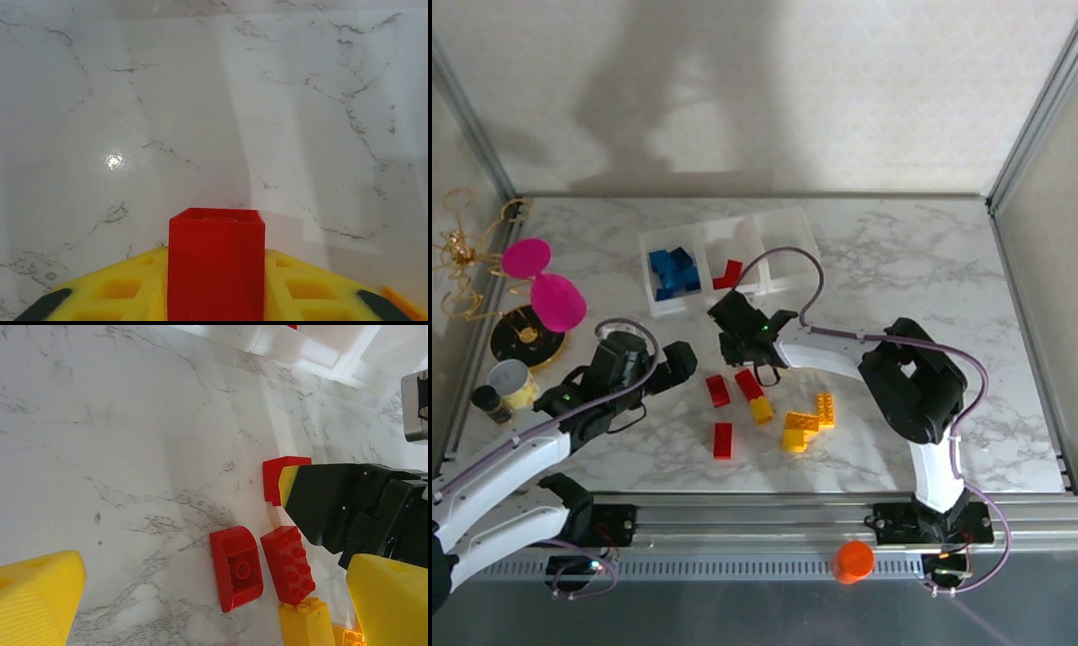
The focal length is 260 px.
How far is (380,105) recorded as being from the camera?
116 mm

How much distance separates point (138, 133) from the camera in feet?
0.418

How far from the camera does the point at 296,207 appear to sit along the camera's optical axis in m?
0.116

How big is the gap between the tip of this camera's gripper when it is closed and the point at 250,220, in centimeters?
2.1

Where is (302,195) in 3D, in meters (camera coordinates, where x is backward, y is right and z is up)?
(-0.117, 0.039, -0.015)

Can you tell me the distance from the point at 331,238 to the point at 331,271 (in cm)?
1.4

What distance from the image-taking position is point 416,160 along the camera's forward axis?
11.2 cm

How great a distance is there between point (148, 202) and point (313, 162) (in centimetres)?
7.8

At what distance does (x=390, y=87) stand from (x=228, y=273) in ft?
0.347

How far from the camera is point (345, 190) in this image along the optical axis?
0.376 feet

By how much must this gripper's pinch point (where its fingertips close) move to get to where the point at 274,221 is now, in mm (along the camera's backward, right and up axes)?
(-24, 26, 10)

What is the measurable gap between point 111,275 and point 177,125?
73 mm

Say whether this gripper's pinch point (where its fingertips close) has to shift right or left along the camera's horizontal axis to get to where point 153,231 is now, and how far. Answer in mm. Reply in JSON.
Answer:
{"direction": "left", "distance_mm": 29}

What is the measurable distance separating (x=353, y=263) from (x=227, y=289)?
6.3 centimetres

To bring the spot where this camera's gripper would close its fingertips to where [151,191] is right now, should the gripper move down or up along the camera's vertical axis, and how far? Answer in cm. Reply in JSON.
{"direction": "up", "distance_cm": 2.2}

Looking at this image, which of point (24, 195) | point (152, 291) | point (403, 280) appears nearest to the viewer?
point (152, 291)

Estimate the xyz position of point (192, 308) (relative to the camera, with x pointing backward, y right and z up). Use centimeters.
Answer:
(-8.3, -0.7, -4.6)

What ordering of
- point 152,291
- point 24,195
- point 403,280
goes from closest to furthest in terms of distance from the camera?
1. point 152,291
2. point 403,280
3. point 24,195

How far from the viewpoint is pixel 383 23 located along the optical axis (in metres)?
0.118

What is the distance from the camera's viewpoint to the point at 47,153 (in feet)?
0.434

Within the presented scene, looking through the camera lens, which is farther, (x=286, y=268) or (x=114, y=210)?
(x=114, y=210)

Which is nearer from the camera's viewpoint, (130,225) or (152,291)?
(152,291)

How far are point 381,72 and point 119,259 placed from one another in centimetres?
14.7

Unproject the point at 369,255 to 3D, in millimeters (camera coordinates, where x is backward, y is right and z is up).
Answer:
(-112, 66, -40)

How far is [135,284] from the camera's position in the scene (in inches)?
2.70

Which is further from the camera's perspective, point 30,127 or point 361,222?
point 30,127

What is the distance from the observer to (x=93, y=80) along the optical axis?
13.2 cm
